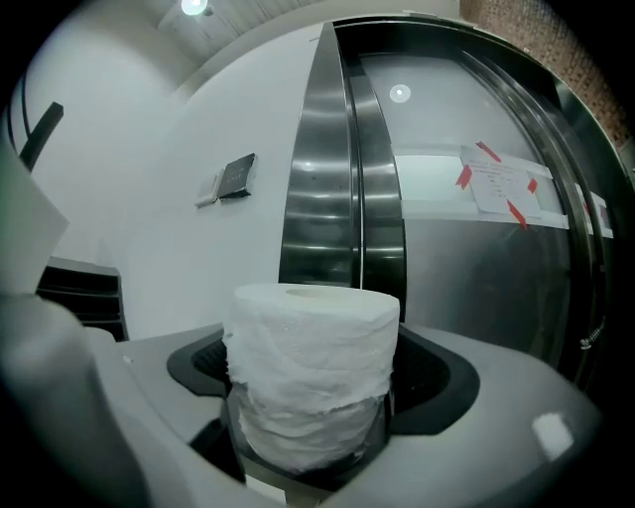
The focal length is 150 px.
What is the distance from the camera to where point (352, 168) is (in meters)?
0.154

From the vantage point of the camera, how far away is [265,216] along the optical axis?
23.5 cm

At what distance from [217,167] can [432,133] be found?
655 mm

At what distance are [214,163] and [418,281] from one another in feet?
1.994

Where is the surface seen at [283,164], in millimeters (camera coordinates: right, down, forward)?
(-61, -158, 244)

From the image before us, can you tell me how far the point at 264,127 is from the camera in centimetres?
29.2

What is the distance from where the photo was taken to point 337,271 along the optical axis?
13.9 cm

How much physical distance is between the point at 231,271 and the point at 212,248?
0.080 metres

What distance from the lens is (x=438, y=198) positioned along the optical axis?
31.3 cm

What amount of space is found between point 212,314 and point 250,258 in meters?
0.144

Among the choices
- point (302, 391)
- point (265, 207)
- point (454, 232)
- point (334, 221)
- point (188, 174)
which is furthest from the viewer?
point (188, 174)

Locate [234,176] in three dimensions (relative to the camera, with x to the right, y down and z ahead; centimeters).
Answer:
(-17.0, -15.7, 26.8)

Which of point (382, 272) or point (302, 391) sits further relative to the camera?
point (382, 272)

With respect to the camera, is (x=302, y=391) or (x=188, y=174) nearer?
(x=302, y=391)

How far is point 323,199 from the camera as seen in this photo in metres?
0.155

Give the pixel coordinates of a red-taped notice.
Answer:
[503, 183]

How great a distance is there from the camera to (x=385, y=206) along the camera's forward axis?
347mm

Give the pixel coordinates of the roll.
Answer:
(312, 362)

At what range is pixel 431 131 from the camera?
1.115 feet
